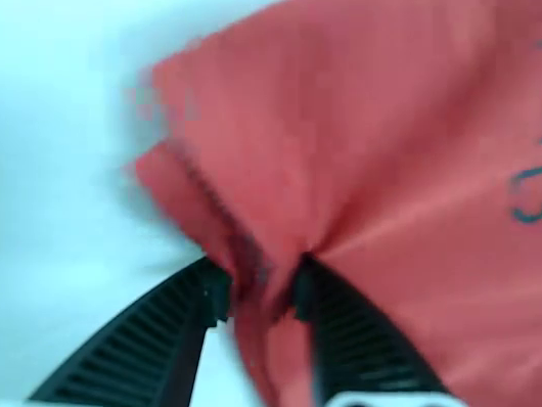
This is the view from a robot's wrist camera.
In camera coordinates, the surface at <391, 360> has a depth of 91mm.
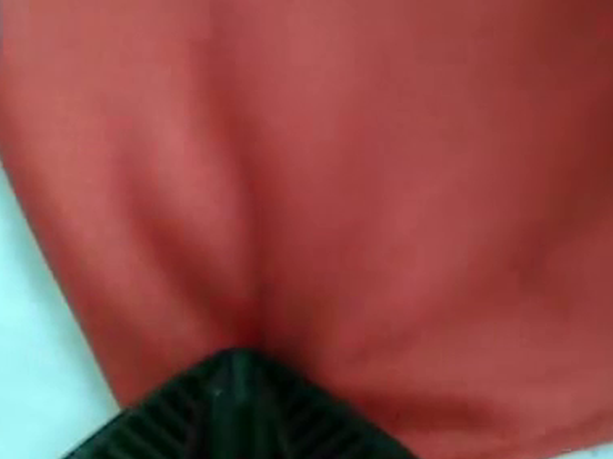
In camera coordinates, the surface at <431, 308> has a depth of 127mm.
